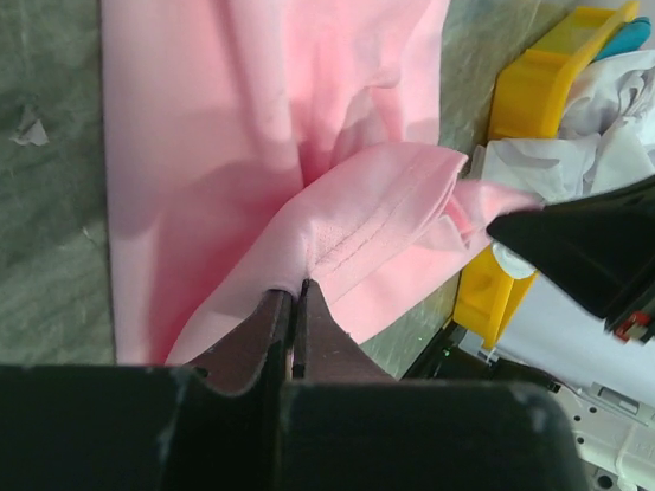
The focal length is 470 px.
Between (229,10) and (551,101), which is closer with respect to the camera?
(229,10)

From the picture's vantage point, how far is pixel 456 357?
600 mm

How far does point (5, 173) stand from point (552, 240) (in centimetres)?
25.9

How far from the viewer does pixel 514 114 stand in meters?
0.409

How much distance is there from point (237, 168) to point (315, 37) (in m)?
0.065

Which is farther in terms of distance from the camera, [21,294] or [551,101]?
[551,101]

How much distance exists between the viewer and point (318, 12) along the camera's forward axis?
18.5 centimetres

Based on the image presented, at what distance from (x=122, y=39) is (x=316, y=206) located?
3.21 inches

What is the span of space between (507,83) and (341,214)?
310 millimetres

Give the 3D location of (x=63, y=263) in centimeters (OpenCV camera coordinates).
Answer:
(-8.7, 0.6, 15.0)

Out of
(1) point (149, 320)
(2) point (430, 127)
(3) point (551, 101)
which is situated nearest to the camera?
(1) point (149, 320)

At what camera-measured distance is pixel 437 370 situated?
59.6cm

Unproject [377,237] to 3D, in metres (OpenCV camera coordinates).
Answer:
(0.019, -0.003, 0.181)

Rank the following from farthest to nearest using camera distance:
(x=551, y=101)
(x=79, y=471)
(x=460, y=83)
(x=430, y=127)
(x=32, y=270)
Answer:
(x=551, y=101), (x=460, y=83), (x=430, y=127), (x=32, y=270), (x=79, y=471)

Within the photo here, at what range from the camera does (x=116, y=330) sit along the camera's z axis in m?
0.177

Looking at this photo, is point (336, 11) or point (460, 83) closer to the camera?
point (336, 11)

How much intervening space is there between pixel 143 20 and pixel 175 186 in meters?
0.056

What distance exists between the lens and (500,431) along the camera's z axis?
0.032 meters

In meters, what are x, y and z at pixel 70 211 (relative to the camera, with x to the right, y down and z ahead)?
(-0.082, -0.011, 0.144)

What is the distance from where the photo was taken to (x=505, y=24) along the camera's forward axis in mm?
376

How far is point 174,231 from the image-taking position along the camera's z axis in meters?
0.175

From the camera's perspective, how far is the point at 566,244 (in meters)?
0.261

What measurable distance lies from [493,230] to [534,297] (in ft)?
2.030
